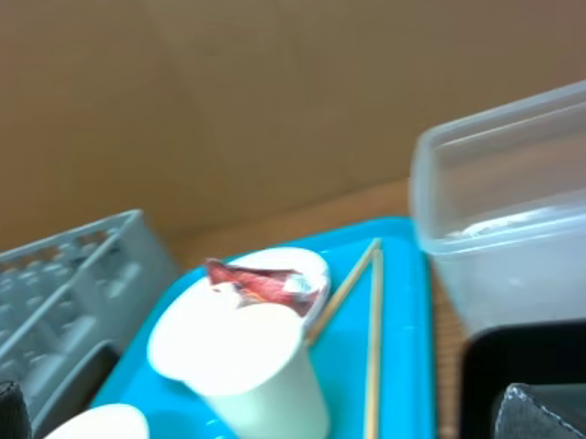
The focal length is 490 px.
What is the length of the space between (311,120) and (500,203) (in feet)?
0.859

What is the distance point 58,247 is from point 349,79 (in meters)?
0.460

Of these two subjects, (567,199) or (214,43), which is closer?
(567,199)

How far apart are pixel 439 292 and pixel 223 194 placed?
38.5cm

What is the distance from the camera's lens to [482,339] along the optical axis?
11.51 inches

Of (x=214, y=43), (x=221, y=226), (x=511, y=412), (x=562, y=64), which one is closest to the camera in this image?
(x=511, y=412)

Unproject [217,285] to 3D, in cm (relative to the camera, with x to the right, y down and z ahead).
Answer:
(-7.8, 6.7, 49.6)

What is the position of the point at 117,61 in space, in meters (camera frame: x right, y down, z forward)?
(-0.230, -0.207, 0.631)

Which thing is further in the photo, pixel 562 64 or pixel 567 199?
pixel 562 64

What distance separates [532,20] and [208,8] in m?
0.349

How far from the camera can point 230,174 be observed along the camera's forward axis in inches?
27.04

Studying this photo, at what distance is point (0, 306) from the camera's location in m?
0.633

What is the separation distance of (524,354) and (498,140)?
194mm

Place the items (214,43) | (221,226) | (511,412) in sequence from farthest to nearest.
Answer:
(221,226), (214,43), (511,412)

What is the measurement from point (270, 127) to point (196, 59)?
125mm

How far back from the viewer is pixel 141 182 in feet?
2.393

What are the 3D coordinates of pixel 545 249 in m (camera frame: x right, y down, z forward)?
(0.132, 0.016, 0.265)

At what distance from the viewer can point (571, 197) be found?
427 millimetres

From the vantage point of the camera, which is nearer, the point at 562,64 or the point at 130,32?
the point at 562,64

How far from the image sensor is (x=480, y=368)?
294 mm

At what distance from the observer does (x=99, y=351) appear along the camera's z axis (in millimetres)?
488

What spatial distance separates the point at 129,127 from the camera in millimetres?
682

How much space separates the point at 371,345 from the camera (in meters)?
0.376
